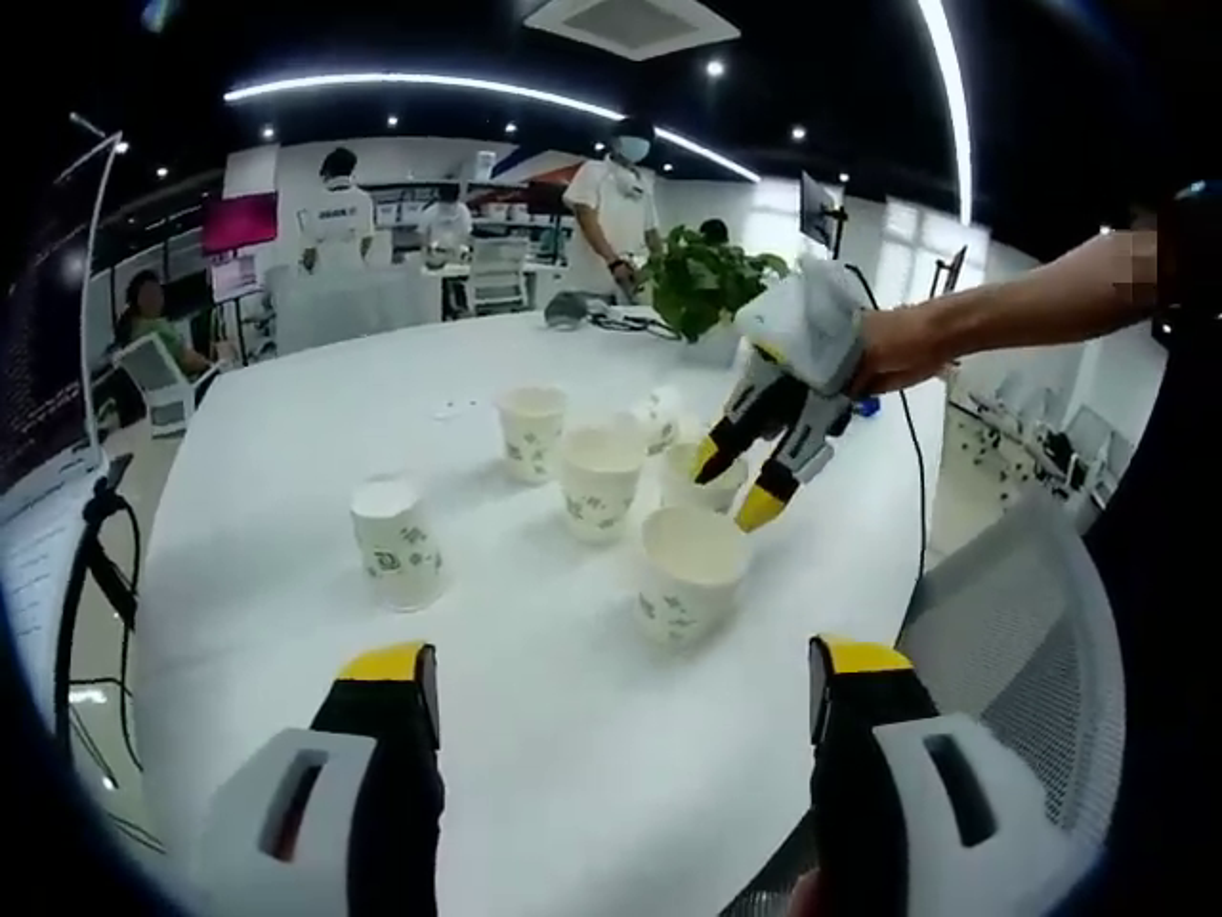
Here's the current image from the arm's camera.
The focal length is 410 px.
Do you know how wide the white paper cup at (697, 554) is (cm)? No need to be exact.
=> 6 cm
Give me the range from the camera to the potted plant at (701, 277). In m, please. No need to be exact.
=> 0.76 m
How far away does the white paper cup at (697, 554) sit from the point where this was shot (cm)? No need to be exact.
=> 24 cm
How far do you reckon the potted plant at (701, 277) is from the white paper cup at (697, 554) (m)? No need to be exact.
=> 0.68 m
